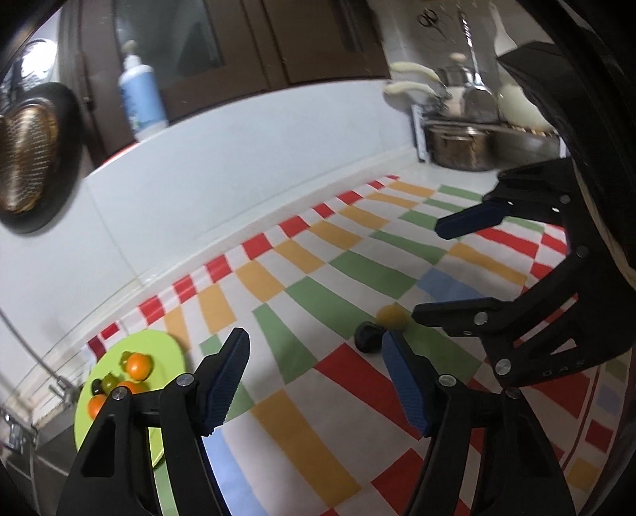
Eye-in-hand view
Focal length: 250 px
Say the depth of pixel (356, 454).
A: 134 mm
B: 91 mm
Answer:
A
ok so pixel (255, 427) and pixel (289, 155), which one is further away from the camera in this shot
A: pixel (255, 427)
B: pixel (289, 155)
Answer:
B
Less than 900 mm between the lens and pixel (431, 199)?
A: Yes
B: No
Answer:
A
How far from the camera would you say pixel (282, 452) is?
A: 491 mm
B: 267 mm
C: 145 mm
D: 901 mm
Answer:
C
